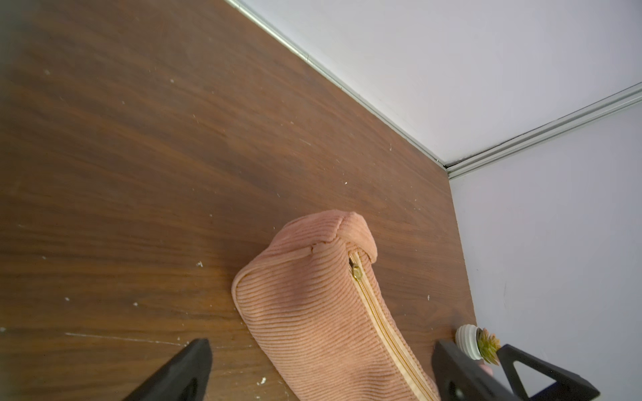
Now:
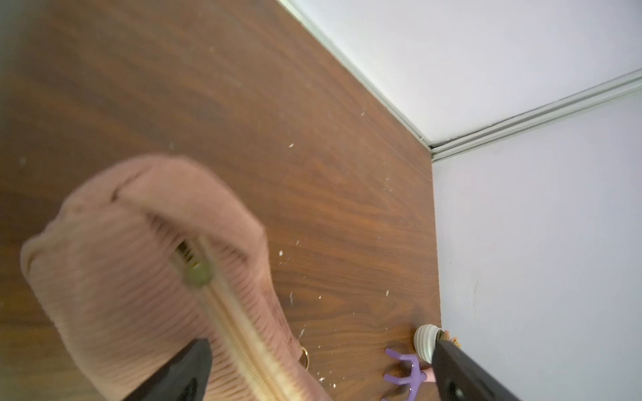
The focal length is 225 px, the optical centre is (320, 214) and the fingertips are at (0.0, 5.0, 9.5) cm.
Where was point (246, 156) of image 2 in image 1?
[320, 195]
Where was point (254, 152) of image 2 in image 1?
[325, 191]
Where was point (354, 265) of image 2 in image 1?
[400, 274]
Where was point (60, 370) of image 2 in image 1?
[240, 349]
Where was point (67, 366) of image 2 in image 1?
[245, 346]
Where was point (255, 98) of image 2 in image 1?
[320, 152]
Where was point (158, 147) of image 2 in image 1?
[273, 197]
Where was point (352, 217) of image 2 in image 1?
[394, 234]
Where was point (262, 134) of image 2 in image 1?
[328, 178]
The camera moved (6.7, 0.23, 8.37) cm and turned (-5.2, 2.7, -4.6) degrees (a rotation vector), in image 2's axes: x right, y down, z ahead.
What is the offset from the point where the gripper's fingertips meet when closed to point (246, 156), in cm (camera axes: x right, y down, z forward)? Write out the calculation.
In image 1: (320, 195)
Lens distortion: small
With the camera's turn undone = (320, 195) rotated by (5.2, -2.7, 4.6) degrees = (312, 174)
Parallax in x = 312 - 246 = 66 px
Pixels from centre = 312 - 320 = -8 px
Depth = (focal length * move right - pixels from centre * move ahead) / parallax = (225 * 6.7 - (-8) * 8.37) / 66 = (1507.5 - (-66.96)) / 66 = 1574.46 / 66 = 23.9 cm
Right of the camera: about -8.0 cm
Down from the camera: about -5.8 cm
From the fingertips = (right, down, depth) - fingertips = (-8.0, -5.8, 23.9) - (0.0, 5.0, 9.5) = (-8.0, -10.8, 14.4) cm
Would closing now pinch that exact spot? no
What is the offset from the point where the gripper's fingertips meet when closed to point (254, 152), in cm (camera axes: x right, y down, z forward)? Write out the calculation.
In image 1: (325, 191)
Lens distortion: small
With the camera's turn undone = (325, 191) rotated by (5.2, -2.7, 4.6) degrees = (317, 170)
Parallax in x = 317 - 254 = 63 px
Pixels from centre = 317 - 320 = -3 px
Depth = (focal length * move right - pixels from centre * move ahead) / parallax = (225 * 6.7 - (-3) * 8.37) / 63 = (1507.5 - (-25.11)) / 63 = 1532.61 / 63 = 24.3 cm
Right of the camera: about -7.2 cm
Down from the camera: about -6.3 cm
From the fingertips = (right, down, depth) - fingertips = (-7.2, -6.3, 24.3) - (0.0, 5.0, 9.5) = (-7.2, -11.3, 14.8) cm
Would closing now pinch that exact spot? no
